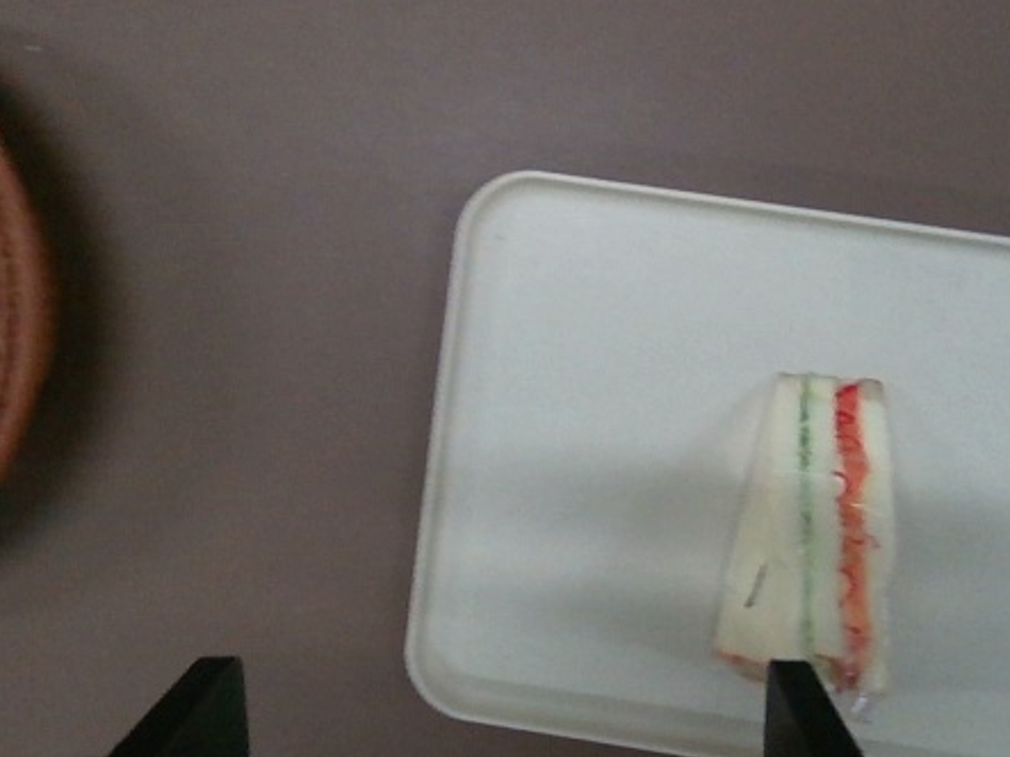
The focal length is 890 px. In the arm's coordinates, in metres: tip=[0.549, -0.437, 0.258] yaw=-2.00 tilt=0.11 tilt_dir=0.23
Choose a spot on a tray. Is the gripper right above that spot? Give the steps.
Tray: at (573, 397)
Spot straight below the gripper: (588, 451)
Error right in the image ~ -0.006 m
Error up in the image ~ 0.026 m
Image right, in the arm's axes = (cos(yaw), sin(yaw)) = (cos(-2.00), sin(-2.00)) = (-0.416, -0.909)
Image up, in the arm's axes = (-sin(yaw), cos(yaw)) = (0.909, -0.416)
Move = error right * image right + error up * image up = -0.006 * (-0.416, -0.909) + 0.026 * (0.909, -0.416) = (0.026, -0.005) m
Target = tip + move = (0.549, -0.437) + (0.026, -0.005) = (0.575, -0.442) m
Distance to move = sqrt(0.026**2 + (-0.005)**2) = 0.026 m
Lined up (within 0.02 m)? 0.026 >= 0.02, so no
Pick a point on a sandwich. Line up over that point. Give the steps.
Sandwich: at (810, 546)
Spot straight below the gripper: (588, 451)
Error right in the image ~ 0.106 m
Error up in the image ~ -0.046 m
Image right, in the arm's axes = (cos(yaw), sin(yaw)) = (cos(-2.00), sin(-2.00)) = (-0.416, -0.909)
Image up, in the arm's axes = (-sin(yaw), cos(yaw)) = (0.909, -0.416)
Move = error right * image right + error up * image up = 0.106 * (-0.416, -0.909) + (-0.046) * (0.909, -0.416) = (-0.086, -0.077) m
Target = tip + move = (0.549, -0.437) + (-0.086, -0.077) = (0.463, -0.514) m
Distance to move = sqrt((-0.086)**2 + (-0.077)**2) = 0.115 m
Lined up before the move (within 0.02 m)? 0.115 >= 0.02, so no
